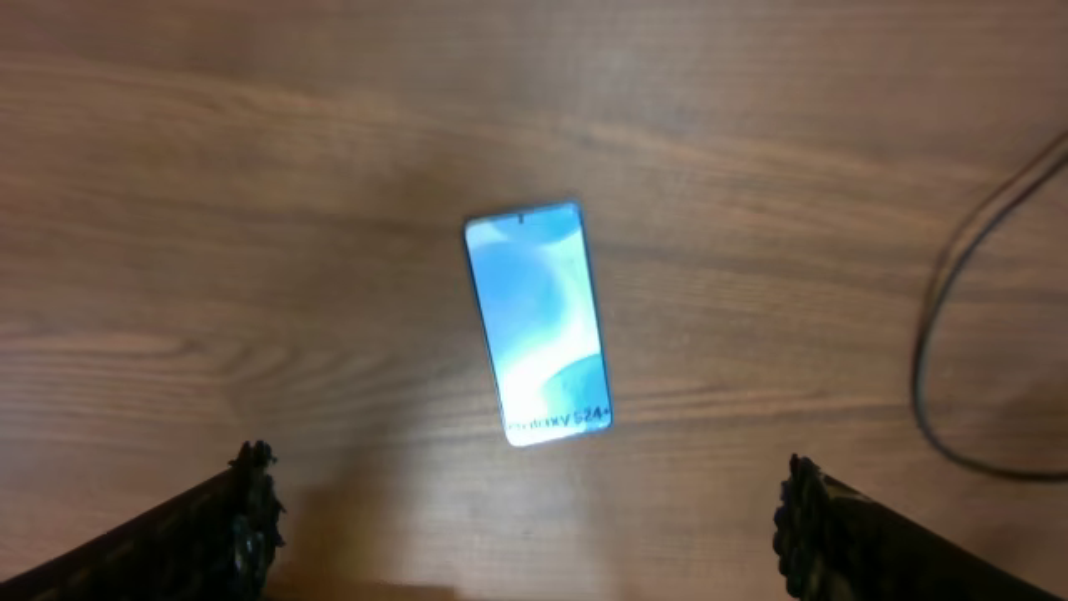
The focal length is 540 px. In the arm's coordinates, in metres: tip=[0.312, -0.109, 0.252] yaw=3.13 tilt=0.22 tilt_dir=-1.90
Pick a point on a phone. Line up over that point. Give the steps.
Phone: pixel (528, 257)
Going straight down, the gripper lands at: (506, 258)
Error right in the picture ≈ 0.013 m
Error up in the picture ≈ 0.000 m
Picture right, in the arm's axes = (cos(yaw), sin(yaw)) = (cos(3.13), sin(3.13)) = (-1.000, 0.012)
Picture up, in the arm's axes = (-sin(yaw), cos(yaw)) = (-0.012, -1.000)
Move = error right × picture right + error up × picture up = 0.013 × (-1.000, 0.012) + 0.000 × (-0.012, -1.000) = (-0.013, 0.000) m
Target = tip + move = (0.312, -0.109) + (-0.013, 0.000) = (0.299, -0.109) m
Distance to move = √((-0.013)² + 0.000²) = 0.013 m
Lined up to begin with (within 0.02 m)? 0.013 < 0.02, so yes
